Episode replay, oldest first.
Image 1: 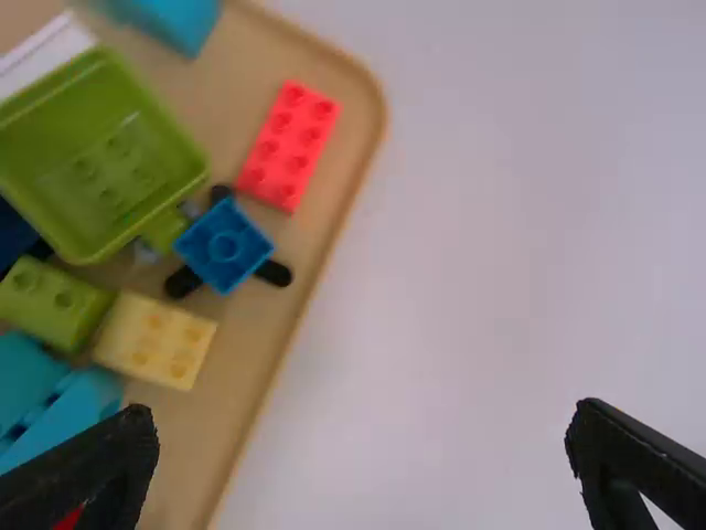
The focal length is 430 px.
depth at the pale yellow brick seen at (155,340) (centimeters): 18.5
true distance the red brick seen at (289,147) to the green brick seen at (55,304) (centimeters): 12.2
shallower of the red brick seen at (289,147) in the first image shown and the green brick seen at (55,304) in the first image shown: green brick
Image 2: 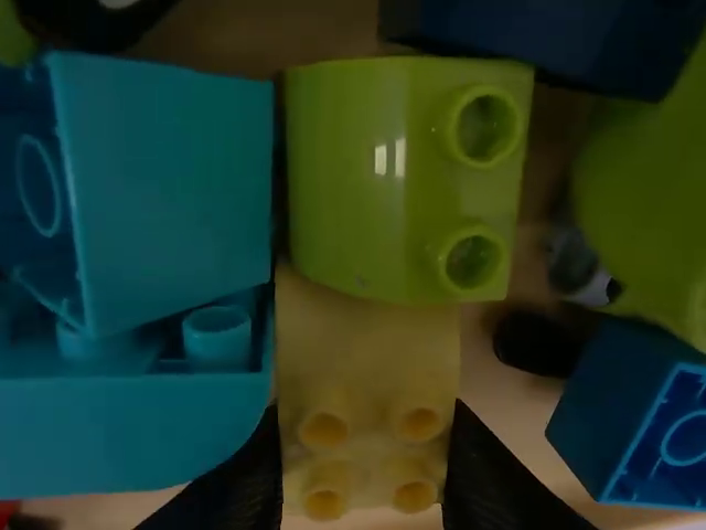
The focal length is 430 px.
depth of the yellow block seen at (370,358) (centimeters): 7.2
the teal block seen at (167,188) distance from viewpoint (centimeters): 5.2
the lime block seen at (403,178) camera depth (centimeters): 5.2
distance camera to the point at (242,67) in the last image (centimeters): 7.2
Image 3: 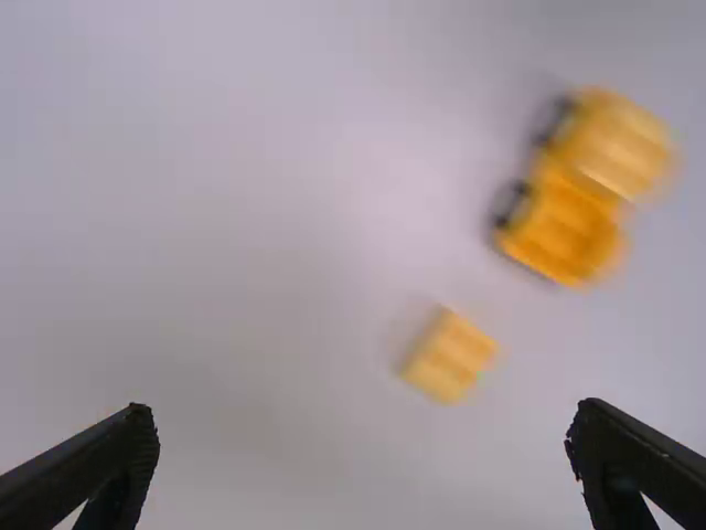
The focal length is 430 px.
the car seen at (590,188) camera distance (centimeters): 21.6
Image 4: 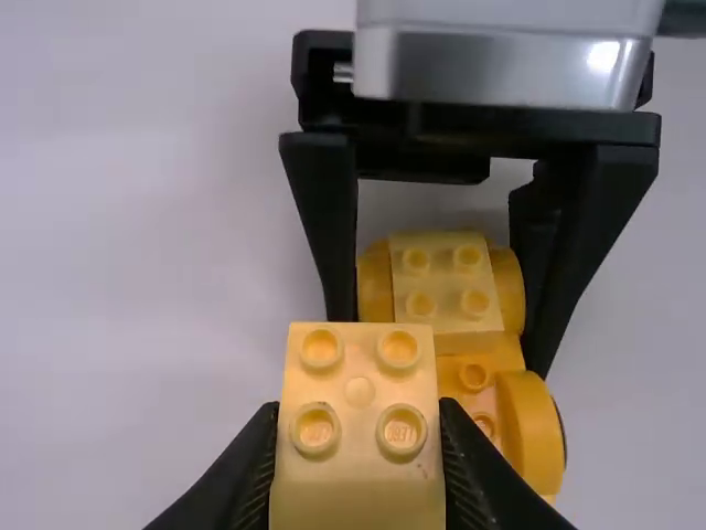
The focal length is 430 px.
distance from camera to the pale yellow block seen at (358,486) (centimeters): 7.6
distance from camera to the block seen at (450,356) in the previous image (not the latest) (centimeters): 22.9
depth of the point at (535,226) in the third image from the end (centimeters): 9.1
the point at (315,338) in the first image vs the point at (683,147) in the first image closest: point at (315,338) in the first image
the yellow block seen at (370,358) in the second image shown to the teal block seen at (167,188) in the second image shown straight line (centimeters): 4.0
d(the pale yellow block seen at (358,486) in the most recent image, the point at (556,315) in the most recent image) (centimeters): 8.5
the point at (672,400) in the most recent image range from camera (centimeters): 15.0
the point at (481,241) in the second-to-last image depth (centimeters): 24.2
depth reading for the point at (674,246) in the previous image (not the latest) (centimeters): 25.6
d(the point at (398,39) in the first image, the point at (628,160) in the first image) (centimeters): 16.9
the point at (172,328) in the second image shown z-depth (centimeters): 6.3
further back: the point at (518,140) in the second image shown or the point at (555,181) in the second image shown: point at (555,181) in the second image shown
